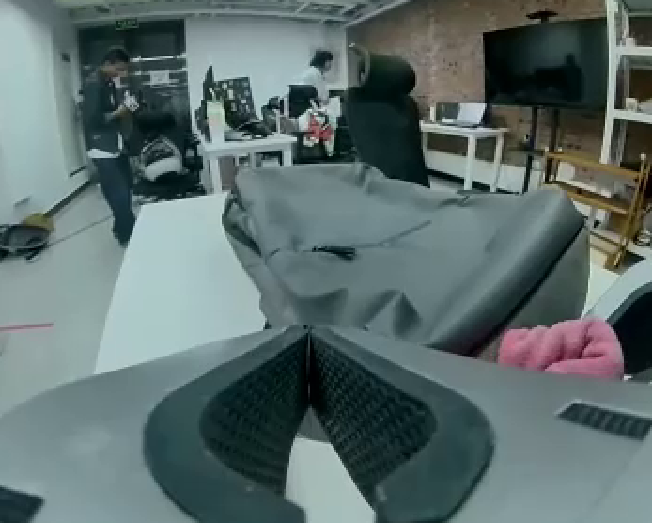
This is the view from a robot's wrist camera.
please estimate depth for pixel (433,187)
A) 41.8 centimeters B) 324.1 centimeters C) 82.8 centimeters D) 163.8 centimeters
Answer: B) 324.1 centimeters
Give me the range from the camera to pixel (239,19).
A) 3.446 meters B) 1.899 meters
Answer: A) 3.446 meters
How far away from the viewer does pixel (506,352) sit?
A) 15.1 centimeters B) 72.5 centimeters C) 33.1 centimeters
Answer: A) 15.1 centimeters
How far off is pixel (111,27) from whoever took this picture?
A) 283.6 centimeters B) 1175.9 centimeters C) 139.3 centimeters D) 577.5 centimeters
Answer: A) 283.6 centimeters
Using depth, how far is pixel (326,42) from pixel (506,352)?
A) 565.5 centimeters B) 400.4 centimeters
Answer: A) 565.5 centimeters
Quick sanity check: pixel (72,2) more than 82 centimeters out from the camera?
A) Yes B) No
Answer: A) Yes
